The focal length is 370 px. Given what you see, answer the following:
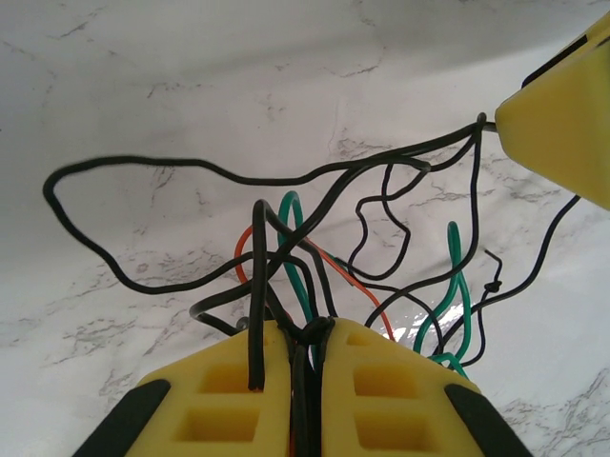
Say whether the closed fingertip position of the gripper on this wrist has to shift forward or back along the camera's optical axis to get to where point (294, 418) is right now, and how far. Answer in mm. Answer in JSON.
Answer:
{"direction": "back", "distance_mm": 35}

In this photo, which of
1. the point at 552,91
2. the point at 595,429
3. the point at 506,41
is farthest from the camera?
the point at 595,429

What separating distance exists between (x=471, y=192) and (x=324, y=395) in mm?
162

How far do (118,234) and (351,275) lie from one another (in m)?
0.111

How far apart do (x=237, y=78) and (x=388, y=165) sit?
8.2 centimetres

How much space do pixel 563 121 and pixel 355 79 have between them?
0.114 metres

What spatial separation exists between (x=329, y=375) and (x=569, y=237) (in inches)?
7.76

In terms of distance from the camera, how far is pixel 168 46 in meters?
0.164

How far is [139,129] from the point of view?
0.165 m

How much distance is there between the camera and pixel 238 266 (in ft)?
0.580

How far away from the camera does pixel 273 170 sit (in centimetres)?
17.5

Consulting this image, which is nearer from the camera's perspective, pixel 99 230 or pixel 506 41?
pixel 99 230

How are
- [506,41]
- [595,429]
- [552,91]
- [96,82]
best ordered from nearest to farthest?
[552,91]
[96,82]
[506,41]
[595,429]

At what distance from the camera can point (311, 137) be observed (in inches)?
6.96

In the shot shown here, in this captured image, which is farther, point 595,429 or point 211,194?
point 595,429

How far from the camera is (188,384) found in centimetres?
6.4

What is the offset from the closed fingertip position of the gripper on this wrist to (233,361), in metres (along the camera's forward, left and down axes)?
(-0.023, 0.015, -0.004)

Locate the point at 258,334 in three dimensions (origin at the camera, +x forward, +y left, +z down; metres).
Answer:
(0.069, 0.008, 0.020)

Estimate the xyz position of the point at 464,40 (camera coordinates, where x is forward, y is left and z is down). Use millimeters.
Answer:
(184, -81, -94)

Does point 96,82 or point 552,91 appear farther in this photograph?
point 96,82

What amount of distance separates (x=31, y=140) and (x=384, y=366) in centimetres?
17.2

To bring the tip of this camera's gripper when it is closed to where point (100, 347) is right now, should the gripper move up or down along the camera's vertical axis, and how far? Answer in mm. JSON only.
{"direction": "down", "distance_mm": 26}

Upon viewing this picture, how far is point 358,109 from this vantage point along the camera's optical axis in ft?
0.588

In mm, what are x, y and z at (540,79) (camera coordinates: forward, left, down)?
(87, -56, -35)

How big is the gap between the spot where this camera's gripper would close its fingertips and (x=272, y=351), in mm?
23

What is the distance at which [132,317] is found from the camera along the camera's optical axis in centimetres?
17.2

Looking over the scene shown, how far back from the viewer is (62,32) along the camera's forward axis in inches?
6.20
